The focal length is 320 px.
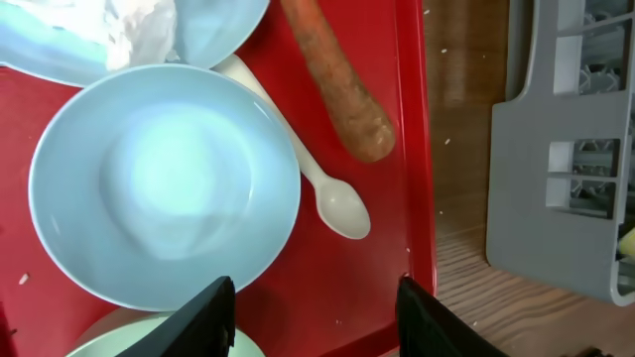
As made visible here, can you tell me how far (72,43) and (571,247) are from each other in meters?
0.36

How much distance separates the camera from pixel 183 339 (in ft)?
0.20

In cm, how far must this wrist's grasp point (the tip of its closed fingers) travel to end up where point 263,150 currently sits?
11.4

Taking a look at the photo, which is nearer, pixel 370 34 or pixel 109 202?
pixel 109 202

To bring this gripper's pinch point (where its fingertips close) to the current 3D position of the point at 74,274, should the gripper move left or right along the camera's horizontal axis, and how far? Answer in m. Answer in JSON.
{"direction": "left", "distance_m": 0.105}

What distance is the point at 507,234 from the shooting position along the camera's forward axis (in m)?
0.31

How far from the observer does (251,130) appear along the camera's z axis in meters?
0.19

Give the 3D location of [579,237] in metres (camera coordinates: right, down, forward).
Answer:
(0.207, 0.046, 0.252)

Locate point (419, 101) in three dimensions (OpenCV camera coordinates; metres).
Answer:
(0.080, -0.062, 0.254)

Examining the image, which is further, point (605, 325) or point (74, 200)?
point (605, 325)

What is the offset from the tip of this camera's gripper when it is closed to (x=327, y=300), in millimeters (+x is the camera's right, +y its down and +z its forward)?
(8, 60, 154)

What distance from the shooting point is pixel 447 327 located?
64 millimetres

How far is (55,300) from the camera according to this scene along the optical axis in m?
0.17

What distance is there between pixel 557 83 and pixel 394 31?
0.14 m

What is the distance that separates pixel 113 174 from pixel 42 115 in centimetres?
4.4

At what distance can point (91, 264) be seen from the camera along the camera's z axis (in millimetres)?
151

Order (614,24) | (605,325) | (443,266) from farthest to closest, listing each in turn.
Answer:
(605,325) → (443,266) → (614,24)

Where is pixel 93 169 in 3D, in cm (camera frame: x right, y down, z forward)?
(-11.7, -0.6, 16.6)

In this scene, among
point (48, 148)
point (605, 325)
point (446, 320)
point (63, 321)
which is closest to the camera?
point (446, 320)

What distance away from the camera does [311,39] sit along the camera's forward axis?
189 mm

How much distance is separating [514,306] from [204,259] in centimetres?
34.5

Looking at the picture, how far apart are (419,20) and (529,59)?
0.368ft

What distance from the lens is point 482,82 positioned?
0.994 feet

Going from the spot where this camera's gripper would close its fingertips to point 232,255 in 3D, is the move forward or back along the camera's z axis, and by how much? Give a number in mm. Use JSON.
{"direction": "forward", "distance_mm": 95}

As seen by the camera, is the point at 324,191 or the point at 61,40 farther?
the point at 324,191

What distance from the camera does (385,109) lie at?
0.26 metres

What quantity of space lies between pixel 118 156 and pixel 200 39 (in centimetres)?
8.0
